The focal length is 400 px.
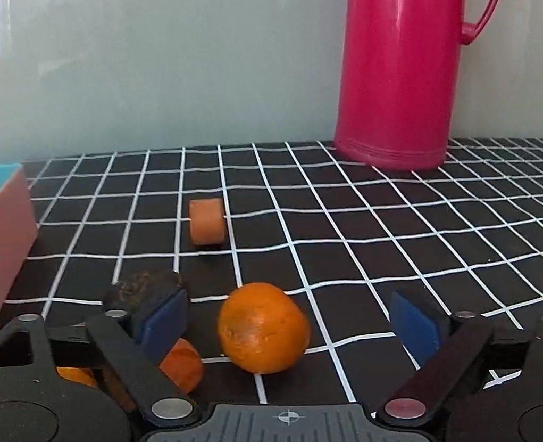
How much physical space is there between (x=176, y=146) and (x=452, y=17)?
0.348 m

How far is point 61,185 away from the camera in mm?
348

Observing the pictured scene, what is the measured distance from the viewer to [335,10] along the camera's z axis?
0.423 meters

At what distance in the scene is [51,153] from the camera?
0.440 m

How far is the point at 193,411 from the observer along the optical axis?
0.063 m

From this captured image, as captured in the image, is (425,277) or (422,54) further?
(422,54)

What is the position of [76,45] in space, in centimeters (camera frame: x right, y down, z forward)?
(-22.8, -19.8, 38.7)

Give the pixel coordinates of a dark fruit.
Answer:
(143, 288)

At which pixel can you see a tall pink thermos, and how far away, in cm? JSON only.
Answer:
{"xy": [407, 6], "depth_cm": 33.1}

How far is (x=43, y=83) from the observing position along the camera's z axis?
1.307 feet

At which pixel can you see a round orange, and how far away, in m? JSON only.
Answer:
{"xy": [263, 328], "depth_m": 0.163}

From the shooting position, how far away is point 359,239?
28.5 cm

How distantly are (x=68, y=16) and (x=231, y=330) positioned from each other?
0.407 m

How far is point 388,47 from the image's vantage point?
1.169 feet

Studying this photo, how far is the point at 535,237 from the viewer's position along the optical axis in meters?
0.287

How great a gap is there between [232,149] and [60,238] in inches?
8.71

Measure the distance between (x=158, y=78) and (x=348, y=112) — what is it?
0.725 ft

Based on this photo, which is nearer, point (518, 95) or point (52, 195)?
point (52, 195)

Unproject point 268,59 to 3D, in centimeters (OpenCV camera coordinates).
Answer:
(-0.5, -18.9, 44.0)

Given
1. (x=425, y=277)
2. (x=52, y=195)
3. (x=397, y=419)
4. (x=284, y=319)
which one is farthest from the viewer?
(x=52, y=195)
